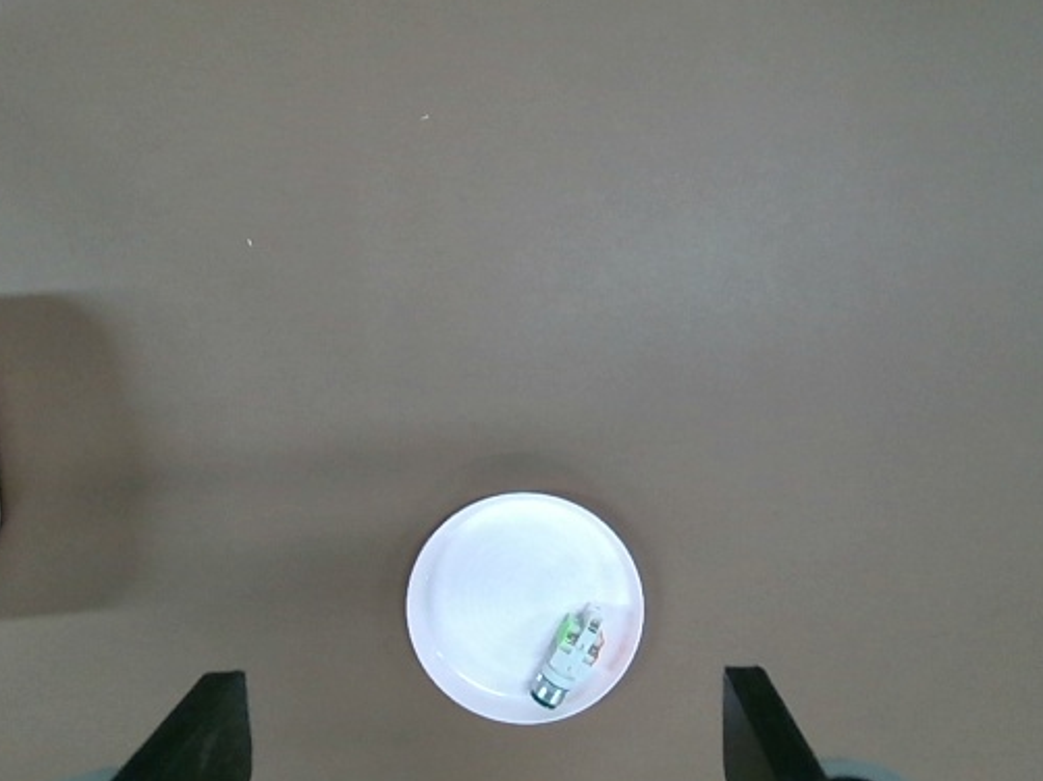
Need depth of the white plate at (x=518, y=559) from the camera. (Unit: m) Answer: 0.633 metres, roughly.
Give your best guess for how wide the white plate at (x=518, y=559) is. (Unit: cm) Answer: I'd say 18.4 centimetres.
